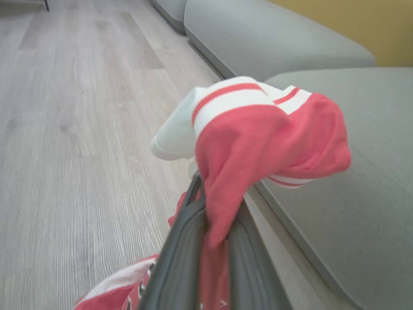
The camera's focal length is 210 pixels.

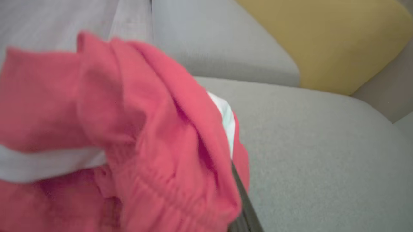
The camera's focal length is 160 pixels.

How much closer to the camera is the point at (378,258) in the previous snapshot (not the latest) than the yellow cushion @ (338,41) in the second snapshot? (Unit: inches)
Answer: 10.3 inches
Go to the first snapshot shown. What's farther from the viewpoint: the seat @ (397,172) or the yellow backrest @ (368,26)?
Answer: The yellow backrest
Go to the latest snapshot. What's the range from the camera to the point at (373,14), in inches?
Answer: 20.7 inches
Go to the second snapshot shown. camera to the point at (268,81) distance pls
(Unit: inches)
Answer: 24.9 inches
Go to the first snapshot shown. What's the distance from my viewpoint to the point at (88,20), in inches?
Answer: 63.8 inches
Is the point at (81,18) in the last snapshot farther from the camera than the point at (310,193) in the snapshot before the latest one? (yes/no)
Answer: Yes
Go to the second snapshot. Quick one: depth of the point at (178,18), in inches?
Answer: 24.9 inches
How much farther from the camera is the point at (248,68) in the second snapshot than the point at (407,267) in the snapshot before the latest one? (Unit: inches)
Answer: 11.1 inches
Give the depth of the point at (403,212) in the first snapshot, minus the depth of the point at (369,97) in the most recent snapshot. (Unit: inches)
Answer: -15.7 inches
